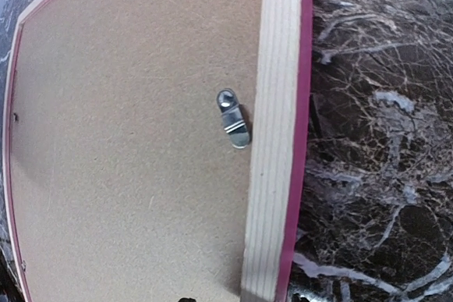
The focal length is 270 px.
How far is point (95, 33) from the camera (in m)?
0.137
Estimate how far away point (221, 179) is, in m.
0.106
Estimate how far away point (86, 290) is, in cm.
17.0
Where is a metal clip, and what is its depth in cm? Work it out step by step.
Pixel: (232, 119)
Edges: (222, 89), (242, 148)
Apparent size = sqrt((242 - 222)^2 + (148 - 89)^2) = 62 px
True size ≈ 2.5 cm
Distance = focal length * true size / apparent size = 270 * 2.5 / 62 = 10.9 cm
